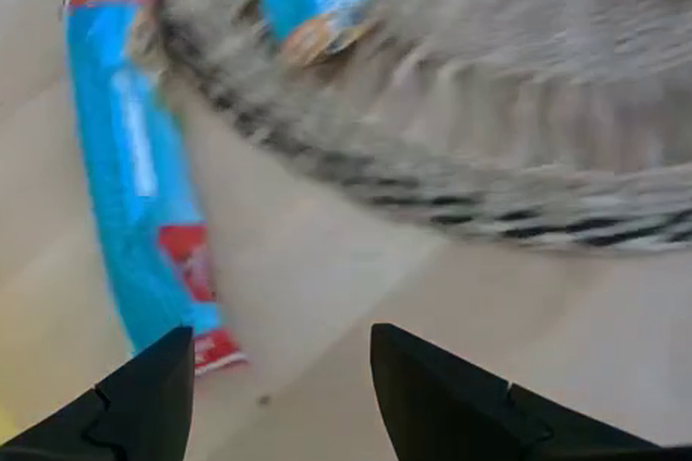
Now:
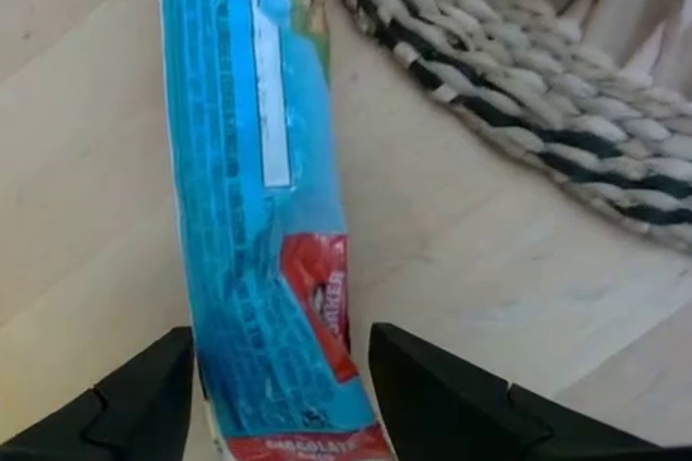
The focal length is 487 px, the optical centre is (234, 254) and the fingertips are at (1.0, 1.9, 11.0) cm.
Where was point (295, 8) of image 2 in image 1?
[152, 95]
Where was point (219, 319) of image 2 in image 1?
[123, 282]
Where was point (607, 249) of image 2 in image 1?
[372, 226]
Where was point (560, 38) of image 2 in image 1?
[326, 98]
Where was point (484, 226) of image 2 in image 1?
[293, 220]
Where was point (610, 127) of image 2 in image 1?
[359, 148]
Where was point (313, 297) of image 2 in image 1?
[182, 264]
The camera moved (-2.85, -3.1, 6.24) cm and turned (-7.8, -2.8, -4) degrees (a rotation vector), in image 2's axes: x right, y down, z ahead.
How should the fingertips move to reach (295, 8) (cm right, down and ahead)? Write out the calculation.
Same point in image 1: (152, 95)
Lens distortion: small
With the camera's turn undone = (152, 95) rotated by (7.8, 2.8, 4) degrees = (187, 14)
Disparity in x = 187 - 295 = -108 px
Pixels from centre = 187 - 234 = -47 px
Depth = (focal length × move right - pixels from centre × move ahead) / disparity = (487 × (-2.85) - (-47) × 6.24) / (-108) = (-1387.95 - (-293.28)) / (-108) = -1094.67 / (-108) = 10.1 cm
Right of the camera = (x - centre x) × depth / focal length = (295 - 234) × 10.1 / 487 = 1.3 cm
Down from the camera = (y - centre y) × depth / focal length = (8 - 254) × 10.1 / 487 = -5.1 cm
From the fingertips = (right, down, depth) - fingertips = (1.3, -5.1, 10.1) - (1.0, 1.9, 11.0) = (0.3, -7.0, -0.9) cm
Would closing now pinch that exact spot? no
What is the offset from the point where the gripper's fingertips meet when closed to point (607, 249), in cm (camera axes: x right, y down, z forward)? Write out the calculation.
Same point in image 1: (372, 226)
Lens distortion: small
With the camera's turn undone = (372, 226) rotated by (7.8, 2.8, 4) degrees = (405, 169)
Disparity in x = 405 - 607 = -202 px
Pixels from centre = 405 - 234 = 171 px
Depth = (focal length × move right - pixels from centre × move ahead) / disparity = (487 × (-2.85) - 171 × 6.24) / (-202) = (-1387.95 - 1067.04) / (-202) = -2454.99 / (-202) = 12.2 cm
Right of the camera ≈ 9.5 cm
Down from the camera ≈ -0.1 cm
From the fingertips = (right, down, depth) - fingertips = (9.5, -0.1, 12.2) - (1.0, 1.9, 11.0) = (8.5, -2.0, 1.2) cm
Would closing now pinch that exact spot? no
